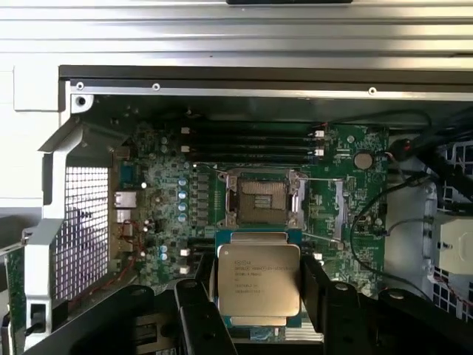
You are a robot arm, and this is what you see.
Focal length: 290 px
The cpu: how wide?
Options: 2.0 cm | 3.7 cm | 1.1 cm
3.7 cm
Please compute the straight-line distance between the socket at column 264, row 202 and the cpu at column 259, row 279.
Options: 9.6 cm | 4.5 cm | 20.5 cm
20.5 cm
